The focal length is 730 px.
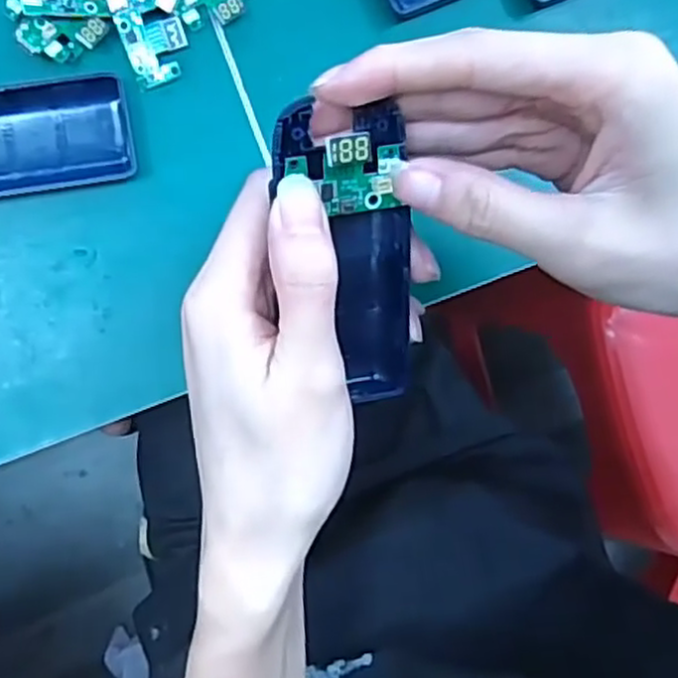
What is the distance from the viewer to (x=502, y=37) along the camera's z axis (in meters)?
0.192

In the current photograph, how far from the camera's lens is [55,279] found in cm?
31.2

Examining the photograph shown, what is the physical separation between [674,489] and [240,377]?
0.564 metres

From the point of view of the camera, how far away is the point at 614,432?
2.264ft

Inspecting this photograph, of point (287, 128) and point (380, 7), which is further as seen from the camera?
point (380, 7)

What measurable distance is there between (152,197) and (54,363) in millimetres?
85

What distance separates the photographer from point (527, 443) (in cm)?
56.5

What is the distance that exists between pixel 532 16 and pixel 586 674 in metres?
0.298

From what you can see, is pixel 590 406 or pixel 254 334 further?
pixel 590 406

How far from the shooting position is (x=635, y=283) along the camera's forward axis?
0.208 metres

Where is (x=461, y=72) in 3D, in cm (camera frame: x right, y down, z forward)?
(3.3, -7.2, 19.6)

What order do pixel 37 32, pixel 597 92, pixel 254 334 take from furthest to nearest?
pixel 37 32 > pixel 254 334 > pixel 597 92

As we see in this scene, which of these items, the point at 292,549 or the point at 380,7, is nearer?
the point at 292,549

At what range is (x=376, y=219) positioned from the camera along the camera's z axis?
0.236 metres

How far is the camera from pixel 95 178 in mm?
311

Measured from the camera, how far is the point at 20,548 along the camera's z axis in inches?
41.37

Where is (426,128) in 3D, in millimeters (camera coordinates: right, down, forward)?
(28, -68, 234)

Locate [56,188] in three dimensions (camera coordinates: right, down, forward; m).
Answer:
(-0.124, -0.066, 0.310)

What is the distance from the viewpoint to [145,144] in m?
0.312

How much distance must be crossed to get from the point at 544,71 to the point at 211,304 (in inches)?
4.49

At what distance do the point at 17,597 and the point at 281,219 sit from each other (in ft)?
3.379

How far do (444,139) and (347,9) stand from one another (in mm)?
127

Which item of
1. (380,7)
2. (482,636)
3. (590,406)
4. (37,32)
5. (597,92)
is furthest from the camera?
(590,406)
